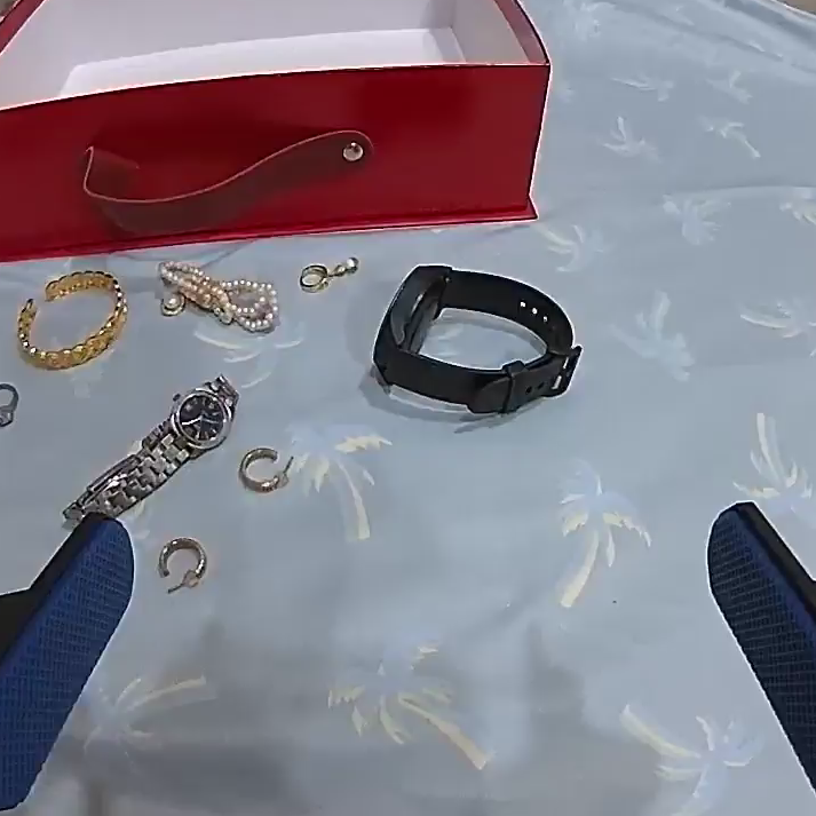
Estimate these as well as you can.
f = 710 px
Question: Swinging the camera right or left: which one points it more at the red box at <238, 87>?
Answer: Left

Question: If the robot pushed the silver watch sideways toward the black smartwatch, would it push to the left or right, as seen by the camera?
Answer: Right

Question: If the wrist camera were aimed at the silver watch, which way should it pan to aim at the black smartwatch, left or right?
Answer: Right

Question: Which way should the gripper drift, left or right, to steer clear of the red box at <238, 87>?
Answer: Right

